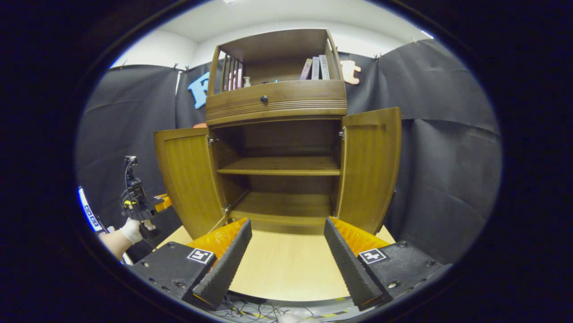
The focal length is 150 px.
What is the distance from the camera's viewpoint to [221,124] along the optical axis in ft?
1.664

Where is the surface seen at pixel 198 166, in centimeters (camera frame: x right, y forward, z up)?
(-35.2, 48.5, -0.6)

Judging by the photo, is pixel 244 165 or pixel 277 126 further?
pixel 277 126

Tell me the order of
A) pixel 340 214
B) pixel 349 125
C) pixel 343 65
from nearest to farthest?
pixel 349 125 → pixel 340 214 → pixel 343 65

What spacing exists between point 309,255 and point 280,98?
70.4 centimetres

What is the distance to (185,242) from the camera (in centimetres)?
50.5

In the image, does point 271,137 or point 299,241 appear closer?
point 299,241

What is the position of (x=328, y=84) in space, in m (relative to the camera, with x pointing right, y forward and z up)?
(0.142, 0.408, 0.317)

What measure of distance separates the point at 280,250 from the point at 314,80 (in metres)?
0.775

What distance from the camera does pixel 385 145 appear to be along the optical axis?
0.219 m

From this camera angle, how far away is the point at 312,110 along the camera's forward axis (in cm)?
44.0

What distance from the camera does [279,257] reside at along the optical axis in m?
0.480

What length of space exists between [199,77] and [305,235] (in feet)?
4.894

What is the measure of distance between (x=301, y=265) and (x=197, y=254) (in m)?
0.538

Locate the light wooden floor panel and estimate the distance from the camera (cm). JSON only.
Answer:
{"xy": [282, 264], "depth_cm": 44.0}

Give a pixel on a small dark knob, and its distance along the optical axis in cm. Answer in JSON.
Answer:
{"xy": [264, 98], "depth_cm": 44.5}

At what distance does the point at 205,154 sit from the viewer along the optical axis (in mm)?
527

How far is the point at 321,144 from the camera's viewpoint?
0.829 meters

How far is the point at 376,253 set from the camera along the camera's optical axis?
6.4cm
